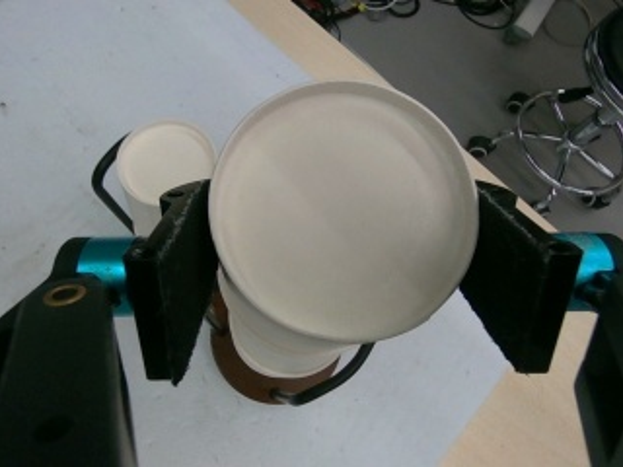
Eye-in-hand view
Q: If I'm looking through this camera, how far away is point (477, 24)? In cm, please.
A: Somewhere near 146.7 cm.
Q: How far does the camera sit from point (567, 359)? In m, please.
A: Somewhere near 0.389 m.
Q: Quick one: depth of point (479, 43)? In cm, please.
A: The camera is 144.0 cm from point (479, 43).
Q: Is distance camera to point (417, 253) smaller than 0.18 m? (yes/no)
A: yes
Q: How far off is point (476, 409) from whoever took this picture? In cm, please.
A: It's roughly 35.6 cm from the lens.
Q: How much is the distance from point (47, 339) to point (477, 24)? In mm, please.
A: About 1704 mm apart.
